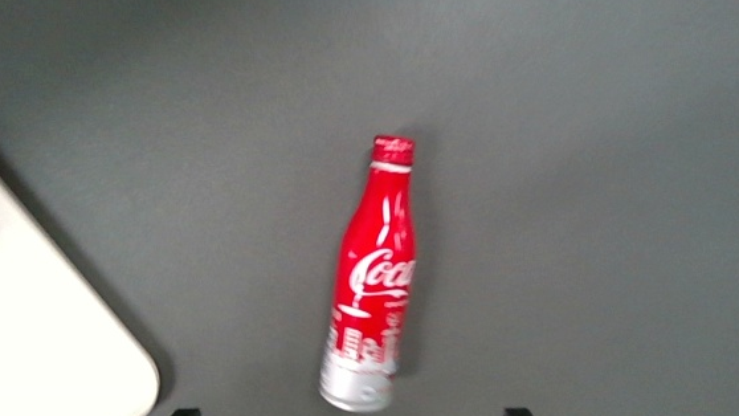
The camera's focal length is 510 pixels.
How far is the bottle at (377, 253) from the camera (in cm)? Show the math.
Real size ≈ 18.5 cm
Opposite edges: (350, 409), (398, 137)
Size in the image = √((398 - 350)² + (409 - 137)²) = 276 px
Distance from the camera = focal length · real size / size in the image = 510 · 18.5 / 276 = 34.2 cm
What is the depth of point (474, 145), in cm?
36.6
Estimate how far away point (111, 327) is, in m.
0.38
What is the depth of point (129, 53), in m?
0.35
